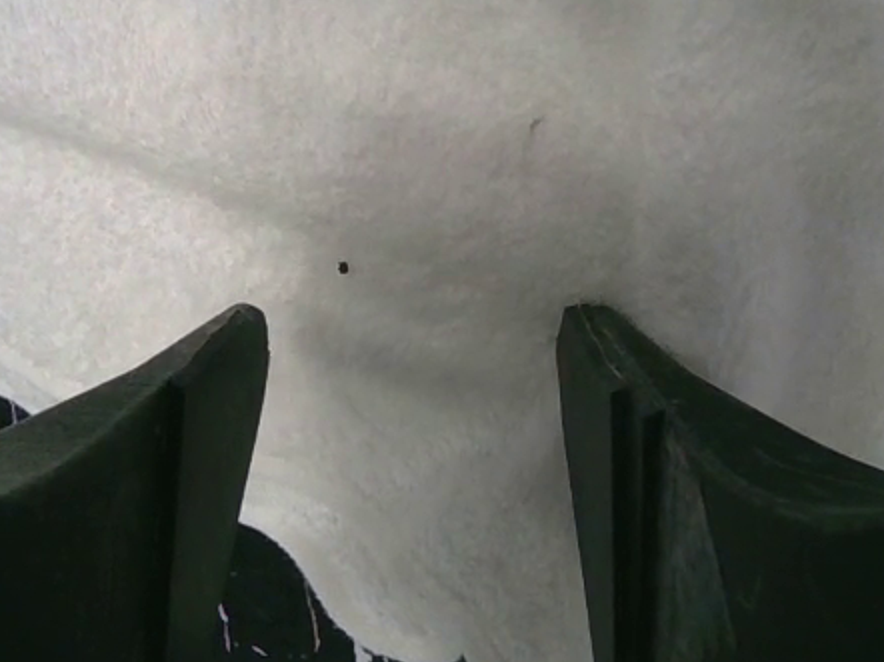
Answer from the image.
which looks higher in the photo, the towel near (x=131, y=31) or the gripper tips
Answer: the towel near (x=131, y=31)
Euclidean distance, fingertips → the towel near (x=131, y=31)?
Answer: ~3.2 in
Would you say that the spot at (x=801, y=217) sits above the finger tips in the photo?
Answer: yes
